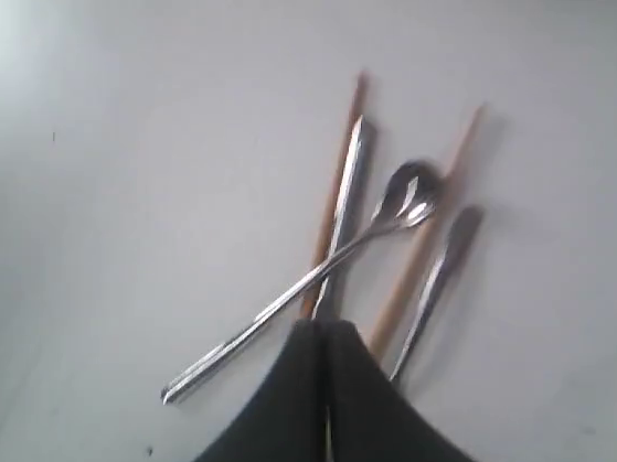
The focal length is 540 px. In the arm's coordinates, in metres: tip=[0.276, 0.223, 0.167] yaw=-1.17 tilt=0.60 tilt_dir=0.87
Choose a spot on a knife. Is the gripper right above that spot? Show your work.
Knife: at (346, 187)
Spot straight below the gripper: (400, 361)
Gap right in the picture ≈ -0.027 m
Gap up in the picture ≈ 0.090 m
Picture right, in the arm's axes = (cos(yaw), sin(yaw)) = (cos(-1.17), sin(-1.17)) = (0.390, -0.921)
Picture up, in the arm's axes = (-sin(yaw), cos(yaw)) = (0.921, 0.390)
Move = gap right × picture right + gap up × picture up = -0.027 × (0.390, -0.921) + 0.090 × (0.921, 0.390) = (0.072, 0.060) m
Goal = tip + move = (0.276, 0.223) + (0.072, 0.060) = (0.348, 0.283) m
Length of the move = √(0.072² + 0.060²) = 0.094 m
Lined up (within 0.02 m)? 0.094 ≥ 0.02, so no
